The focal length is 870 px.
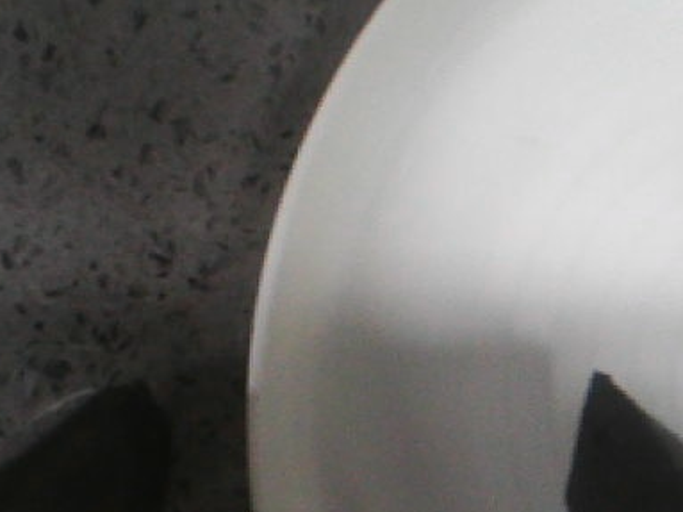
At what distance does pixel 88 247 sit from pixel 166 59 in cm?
3.1

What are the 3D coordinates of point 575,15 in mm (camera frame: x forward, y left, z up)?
(138, -37, 38)

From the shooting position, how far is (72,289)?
13.3 centimetres

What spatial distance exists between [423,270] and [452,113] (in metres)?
0.025

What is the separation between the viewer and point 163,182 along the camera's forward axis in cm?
13.5

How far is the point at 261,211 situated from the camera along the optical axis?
137 millimetres

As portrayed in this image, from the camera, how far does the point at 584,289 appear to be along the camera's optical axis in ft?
0.468

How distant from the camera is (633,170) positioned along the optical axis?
0.145m

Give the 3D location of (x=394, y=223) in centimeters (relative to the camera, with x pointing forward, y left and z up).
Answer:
(13.2, -0.8, 0.5)

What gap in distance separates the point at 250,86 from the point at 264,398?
0.050 metres

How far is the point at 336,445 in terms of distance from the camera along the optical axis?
136 millimetres

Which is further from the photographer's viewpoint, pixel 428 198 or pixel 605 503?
pixel 428 198

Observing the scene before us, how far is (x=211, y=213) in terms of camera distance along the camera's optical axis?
13.6 cm

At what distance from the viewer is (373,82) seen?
11.9 cm

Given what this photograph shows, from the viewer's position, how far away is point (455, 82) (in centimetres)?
13.2

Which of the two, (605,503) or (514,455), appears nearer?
(605,503)

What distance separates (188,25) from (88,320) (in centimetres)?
4.8

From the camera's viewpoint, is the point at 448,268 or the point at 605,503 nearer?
the point at 605,503

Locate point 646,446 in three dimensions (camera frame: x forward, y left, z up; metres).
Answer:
(0.100, -0.035, -0.022)

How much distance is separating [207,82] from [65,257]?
34mm

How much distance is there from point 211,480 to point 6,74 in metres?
0.068
